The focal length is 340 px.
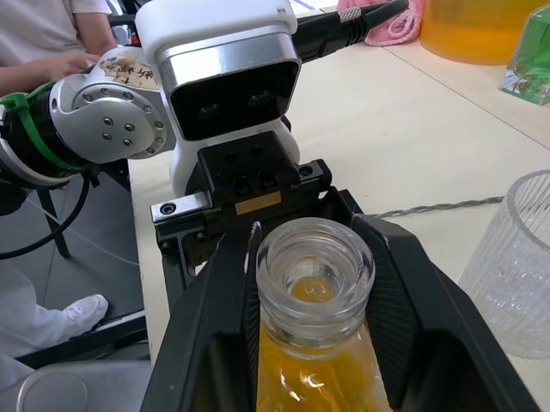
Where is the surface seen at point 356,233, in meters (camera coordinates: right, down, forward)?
(0.020, 0.008, 0.085)

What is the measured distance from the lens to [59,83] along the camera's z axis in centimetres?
19.6

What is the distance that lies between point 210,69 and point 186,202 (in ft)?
0.170

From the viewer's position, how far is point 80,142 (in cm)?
20.5

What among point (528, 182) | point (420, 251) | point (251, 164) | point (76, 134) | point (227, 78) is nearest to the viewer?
point (420, 251)

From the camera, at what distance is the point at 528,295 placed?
172mm

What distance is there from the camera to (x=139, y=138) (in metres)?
0.212

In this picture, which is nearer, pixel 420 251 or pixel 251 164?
pixel 420 251

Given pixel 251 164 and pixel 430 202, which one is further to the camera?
pixel 430 202

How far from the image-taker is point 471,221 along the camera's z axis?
289mm

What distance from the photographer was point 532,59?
37.0 centimetres

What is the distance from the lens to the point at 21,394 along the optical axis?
333mm

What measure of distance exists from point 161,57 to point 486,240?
199mm

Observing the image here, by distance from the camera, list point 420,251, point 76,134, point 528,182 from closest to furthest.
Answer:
1. point 420,251
2. point 528,182
3. point 76,134

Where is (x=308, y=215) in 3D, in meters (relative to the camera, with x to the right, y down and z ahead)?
(0.013, 0.006, 0.139)

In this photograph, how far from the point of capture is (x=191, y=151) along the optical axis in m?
0.137

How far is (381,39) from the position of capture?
524mm

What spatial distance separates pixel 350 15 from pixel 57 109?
6.57 inches

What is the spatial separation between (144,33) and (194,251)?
0.074m

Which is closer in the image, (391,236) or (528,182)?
(391,236)

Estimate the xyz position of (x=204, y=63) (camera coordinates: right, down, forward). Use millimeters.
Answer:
(-20, -38, 92)

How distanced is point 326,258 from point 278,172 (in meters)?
0.048

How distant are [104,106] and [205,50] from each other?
0.418 ft
